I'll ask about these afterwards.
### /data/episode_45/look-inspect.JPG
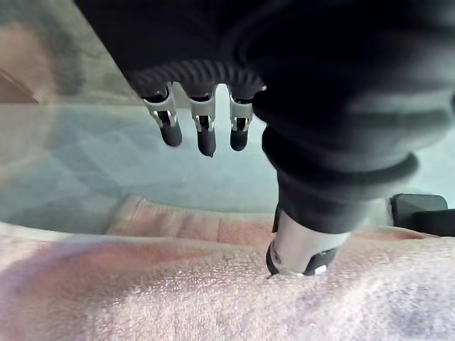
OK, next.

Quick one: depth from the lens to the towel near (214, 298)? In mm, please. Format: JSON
{"value_mm": 156}
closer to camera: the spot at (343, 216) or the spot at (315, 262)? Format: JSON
{"value": "spot at (343, 216)"}
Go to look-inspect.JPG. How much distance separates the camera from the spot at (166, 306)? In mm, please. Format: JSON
{"value_mm": 154}
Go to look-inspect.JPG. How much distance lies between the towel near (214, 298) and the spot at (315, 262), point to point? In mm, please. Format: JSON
{"value_mm": 94}
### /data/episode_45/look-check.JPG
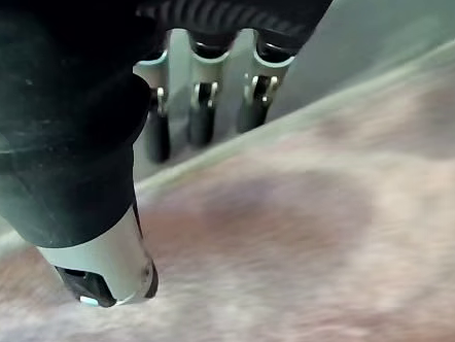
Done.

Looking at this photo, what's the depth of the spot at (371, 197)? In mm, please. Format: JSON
{"value_mm": 204}
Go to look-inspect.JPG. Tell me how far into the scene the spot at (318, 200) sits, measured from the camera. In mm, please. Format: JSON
{"value_mm": 66}
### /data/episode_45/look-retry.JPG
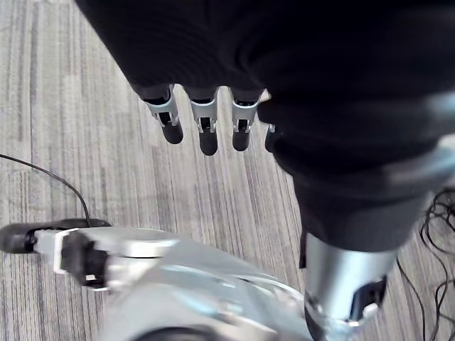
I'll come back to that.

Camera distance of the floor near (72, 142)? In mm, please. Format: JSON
{"value_mm": 547}
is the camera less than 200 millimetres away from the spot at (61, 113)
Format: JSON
{"value": false}
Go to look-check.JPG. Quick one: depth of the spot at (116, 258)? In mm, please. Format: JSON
{"value_mm": 80}
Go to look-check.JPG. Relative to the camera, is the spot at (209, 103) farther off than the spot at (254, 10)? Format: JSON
{"value": true}
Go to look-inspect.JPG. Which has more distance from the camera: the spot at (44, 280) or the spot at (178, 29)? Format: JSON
{"value": "spot at (44, 280)"}
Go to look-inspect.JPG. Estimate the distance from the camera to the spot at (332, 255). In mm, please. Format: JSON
{"value_mm": 89}
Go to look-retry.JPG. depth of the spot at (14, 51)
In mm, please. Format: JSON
{"value_mm": 535}
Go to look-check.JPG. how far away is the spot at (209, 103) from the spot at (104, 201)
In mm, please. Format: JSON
{"value_mm": 94}
